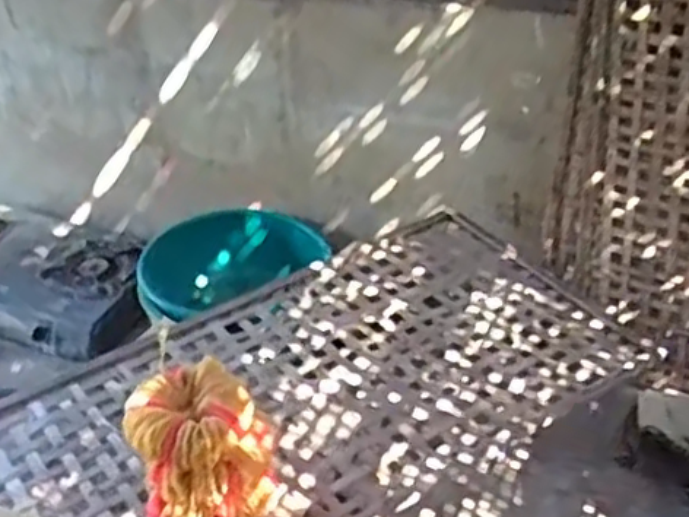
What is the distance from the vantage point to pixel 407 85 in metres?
1.973

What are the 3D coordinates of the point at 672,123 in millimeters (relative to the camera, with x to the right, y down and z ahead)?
(603, -248, 1630)

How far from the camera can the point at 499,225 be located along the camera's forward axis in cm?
198.7

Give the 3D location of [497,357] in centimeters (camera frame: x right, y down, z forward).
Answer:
(28.3, 18.3, 163.7)

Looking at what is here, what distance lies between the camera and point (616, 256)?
1.788 metres

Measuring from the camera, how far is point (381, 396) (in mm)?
1580

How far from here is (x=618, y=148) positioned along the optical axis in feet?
5.634

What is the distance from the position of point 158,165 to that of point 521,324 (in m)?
1.186

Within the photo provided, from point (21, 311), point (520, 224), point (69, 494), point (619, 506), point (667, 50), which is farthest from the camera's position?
point (21, 311)

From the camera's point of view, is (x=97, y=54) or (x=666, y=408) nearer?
(x=666, y=408)

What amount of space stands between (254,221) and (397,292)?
2.047 ft

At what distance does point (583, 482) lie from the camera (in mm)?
1799

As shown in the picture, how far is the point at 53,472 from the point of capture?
57.97 inches

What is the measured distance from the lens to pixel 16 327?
87.99 inches

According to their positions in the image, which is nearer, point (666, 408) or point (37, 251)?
point (666, 408)

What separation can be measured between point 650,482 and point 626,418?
135mm

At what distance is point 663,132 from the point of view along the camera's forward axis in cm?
164.9

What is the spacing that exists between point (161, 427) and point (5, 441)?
0.474 metres

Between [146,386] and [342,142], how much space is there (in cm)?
98.9

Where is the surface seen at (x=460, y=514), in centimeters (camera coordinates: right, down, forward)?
(23.1, 50.9, 174.4)

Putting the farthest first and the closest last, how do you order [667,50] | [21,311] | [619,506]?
[21,311] > [619,506] > [667,50]

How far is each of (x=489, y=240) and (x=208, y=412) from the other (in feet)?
2.954

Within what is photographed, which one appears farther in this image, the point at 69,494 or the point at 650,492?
the point at 650,492
